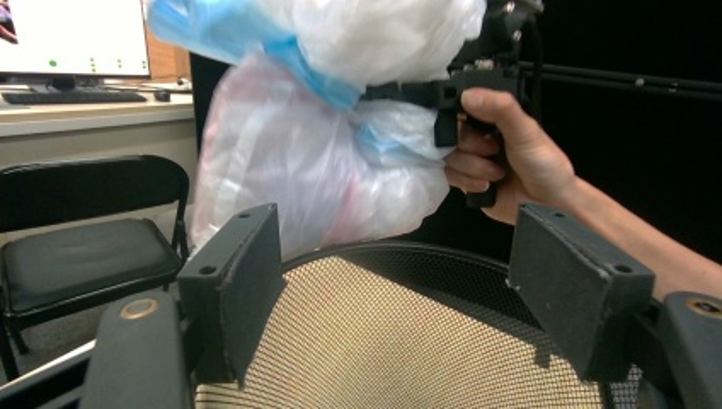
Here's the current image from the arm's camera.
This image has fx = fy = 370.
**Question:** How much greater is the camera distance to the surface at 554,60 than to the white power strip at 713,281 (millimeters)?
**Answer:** I don't see a white power strip.

**Question:** Along the viewing direction, how far away is the surface at 155,261 (millimeters)?
**Answer:** 1083 mm

**Question:** Camera-to-surface at 126,87 range (millimeters)?
**Answer:** 1742 mm

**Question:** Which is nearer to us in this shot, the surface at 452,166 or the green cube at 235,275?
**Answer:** I can't tell, because I don't see any green cube.

**Question:** Judge whether the bag at 332,145 lies more than 110 mm away from the camera. (yes/no)
**Answer:** yes

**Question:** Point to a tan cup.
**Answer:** I can't tell, because I don't see any tan cup.

